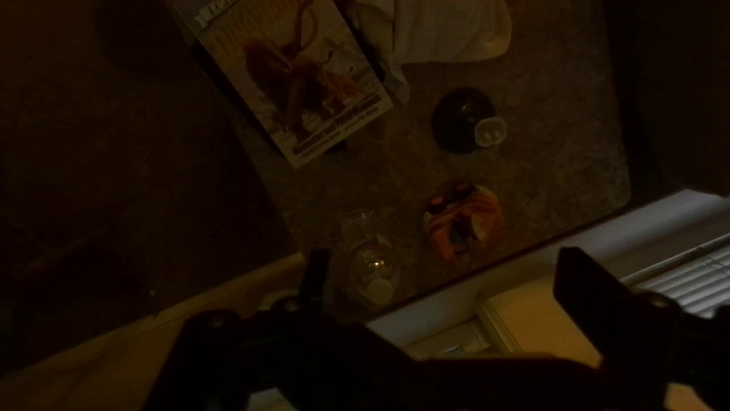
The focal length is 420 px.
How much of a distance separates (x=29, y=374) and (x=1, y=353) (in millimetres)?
111

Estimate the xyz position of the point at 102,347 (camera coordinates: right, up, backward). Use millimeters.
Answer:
(-763, -401, -1205)

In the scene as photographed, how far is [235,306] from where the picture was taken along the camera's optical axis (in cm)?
113.0

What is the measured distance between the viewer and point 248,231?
3.924ft

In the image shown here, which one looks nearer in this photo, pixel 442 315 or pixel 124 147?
pixel 442 315

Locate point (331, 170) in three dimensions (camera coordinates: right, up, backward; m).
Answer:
(-0.053, 0.053, -0.604)

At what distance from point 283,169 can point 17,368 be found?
129.1 cm

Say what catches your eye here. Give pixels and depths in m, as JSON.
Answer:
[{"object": "bottle", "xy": [373, 265], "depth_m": 0.492}, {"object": "magazine", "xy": [303, 74], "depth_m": 0.500}, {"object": "orange toy", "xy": [465, 222], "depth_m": 0.601}, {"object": "dark candlestick", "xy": [462, 120], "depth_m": 0.585}]

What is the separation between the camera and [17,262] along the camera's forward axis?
3.164 ft

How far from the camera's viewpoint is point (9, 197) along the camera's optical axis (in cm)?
108.7

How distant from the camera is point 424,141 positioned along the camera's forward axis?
0.61 metres

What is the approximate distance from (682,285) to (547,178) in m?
0.28

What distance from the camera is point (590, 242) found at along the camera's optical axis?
74.3cm

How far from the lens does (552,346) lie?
2.035 feet

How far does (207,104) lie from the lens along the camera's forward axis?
1.07m

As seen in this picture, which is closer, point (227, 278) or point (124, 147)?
point (124, 147)

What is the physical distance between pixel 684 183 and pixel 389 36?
0.51 m

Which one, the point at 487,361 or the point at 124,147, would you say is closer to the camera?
the point at 487,361
